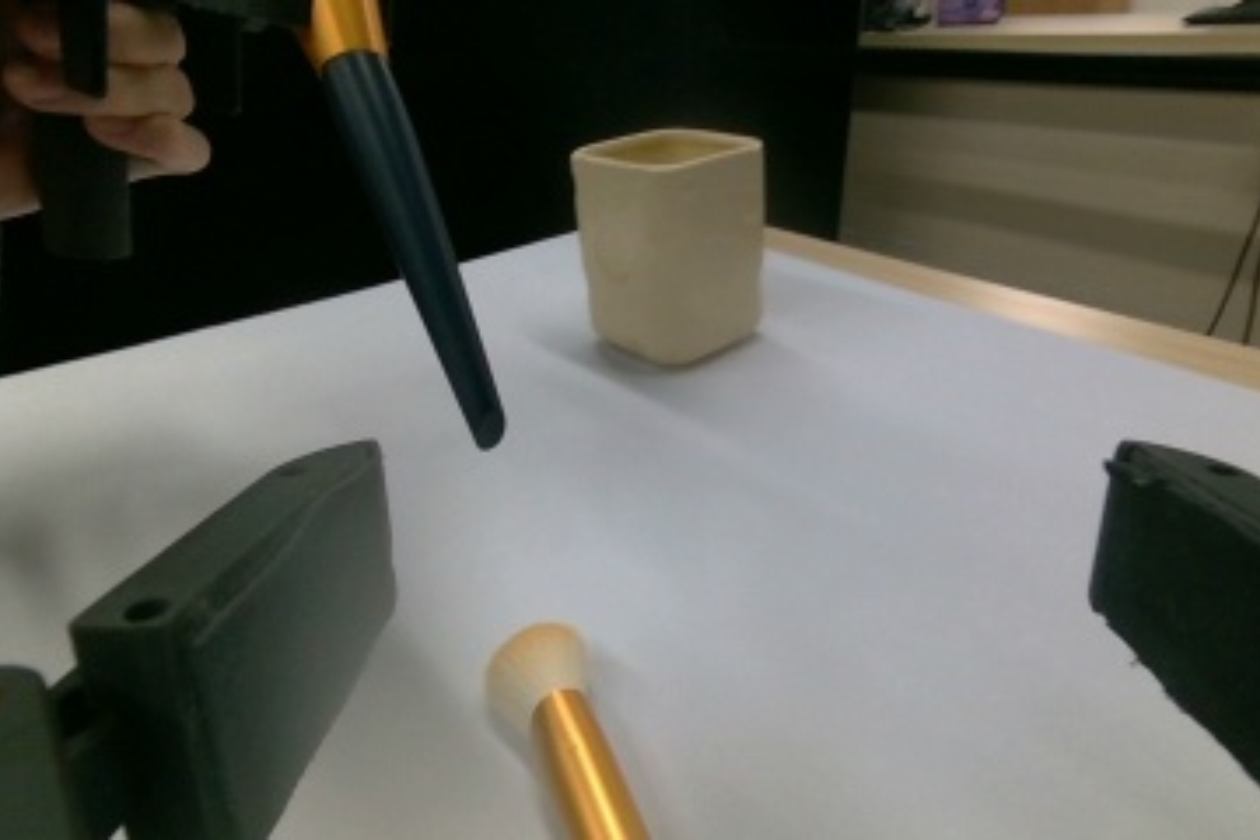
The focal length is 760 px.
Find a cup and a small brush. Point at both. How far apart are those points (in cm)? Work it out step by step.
Cup: at (666, 183), depth ≈ 35.8 cm
Small brush: at (537, 663), depth ≈ 20.9 cm
Difference across the image ≈ 18.2 cm
Depth difference = 35.8 - 20.9 = 14.9 cm
Straight-line distance = √(difference across the image² + depth difference²) = √(18.2² + 14.9²) = 23.5 cm
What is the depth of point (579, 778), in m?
0.185
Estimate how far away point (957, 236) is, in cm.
157.9
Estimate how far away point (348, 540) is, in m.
0.080
